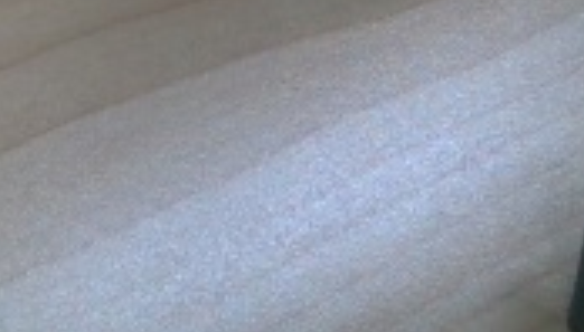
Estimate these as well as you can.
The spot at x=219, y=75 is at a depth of 14.8 cm.
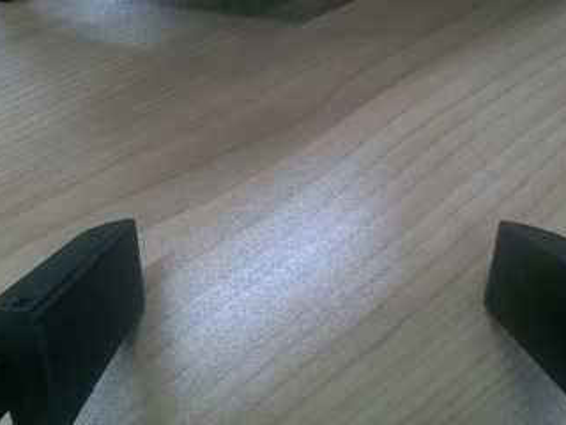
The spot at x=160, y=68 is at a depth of 18.0 cm.
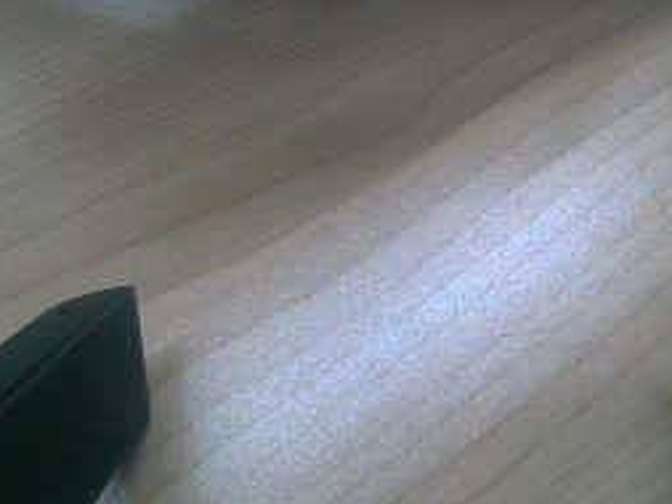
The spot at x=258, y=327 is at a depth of 13.3 cm.
